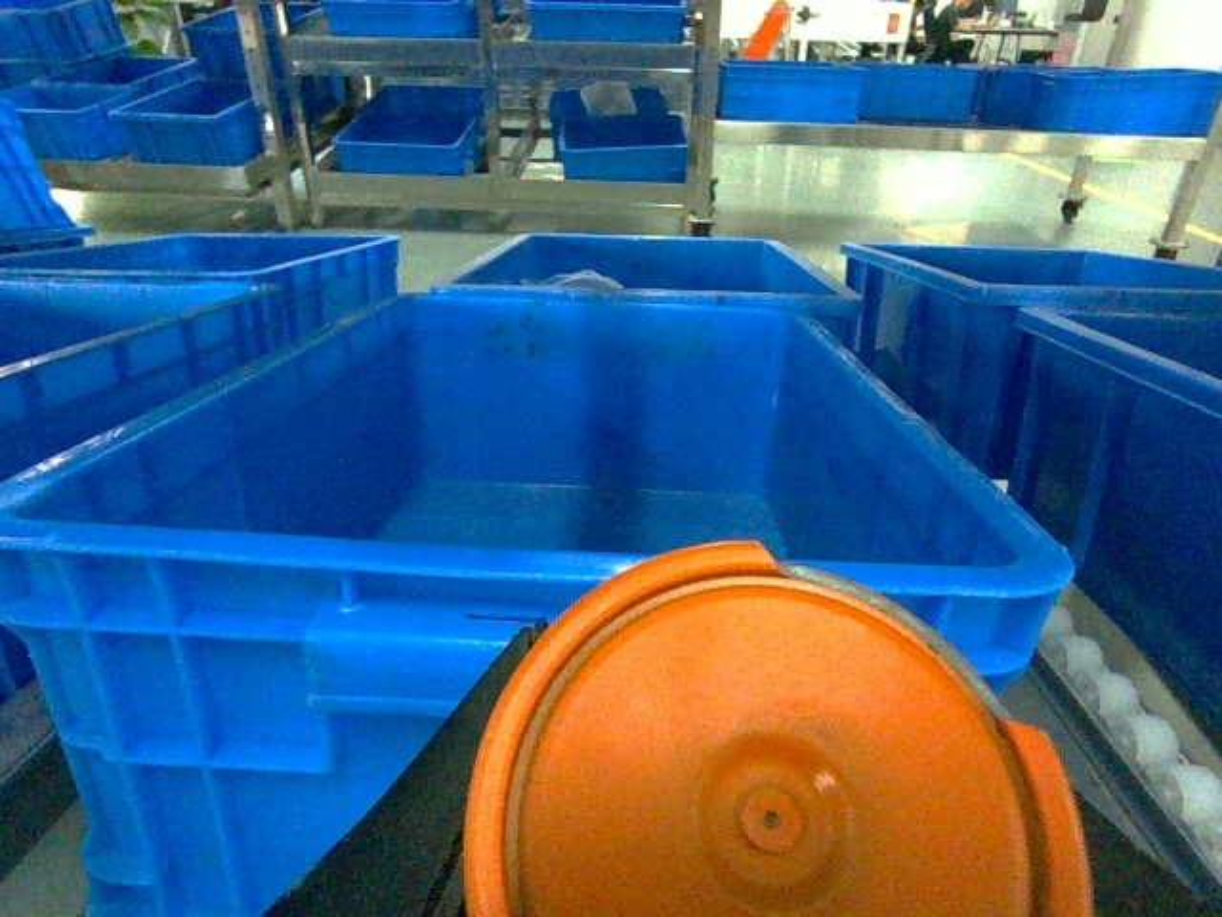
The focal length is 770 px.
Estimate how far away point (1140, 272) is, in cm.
90.4
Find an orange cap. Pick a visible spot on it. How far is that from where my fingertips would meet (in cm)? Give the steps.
Where the fingertips would meet: pixel (693, 648), depth ≈ 10.1 cm
Orange cap: pixel (774, 765), depth ≈ 6.3 cm
Ahead = object depth − fingertip depth = 6.3 − 10.1 = -3.8 cm
Right of the fingertips ≈ 0.3 cm
Down from the fingertips ≈ 0.1 cm
Total distance = √(ahead² + right² + down²) = √((-3.8)² + 0.3² + 0.1²) = 3.8 cm
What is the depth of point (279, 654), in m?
0.222
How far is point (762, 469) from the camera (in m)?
0.633
